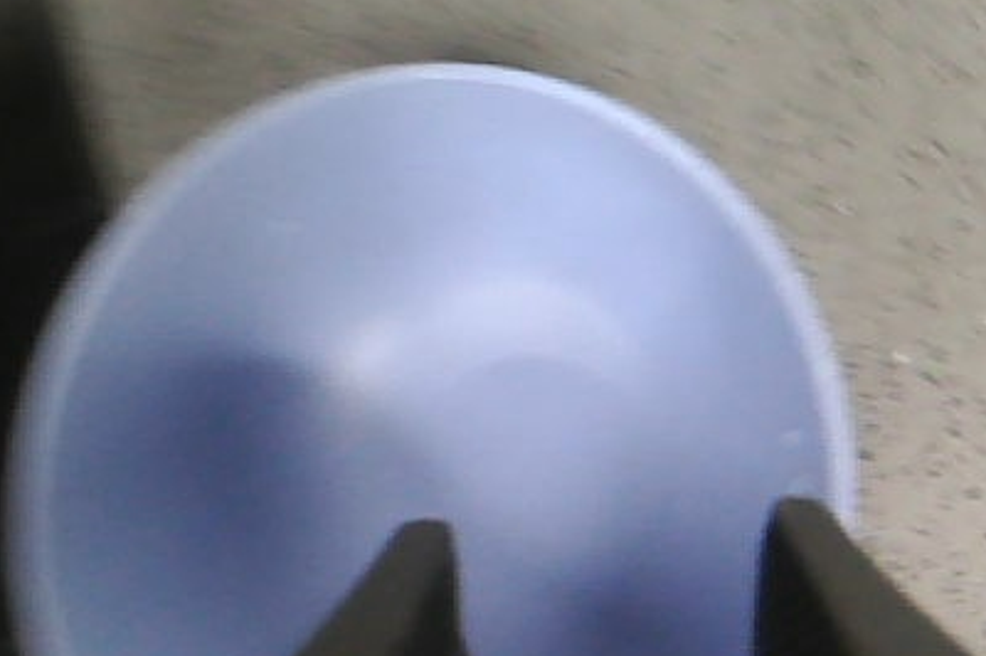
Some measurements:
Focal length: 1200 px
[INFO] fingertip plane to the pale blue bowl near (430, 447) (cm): 14.5
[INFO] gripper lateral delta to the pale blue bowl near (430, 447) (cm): left: 4.0
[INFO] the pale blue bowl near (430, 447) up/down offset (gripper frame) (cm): down: 6.4
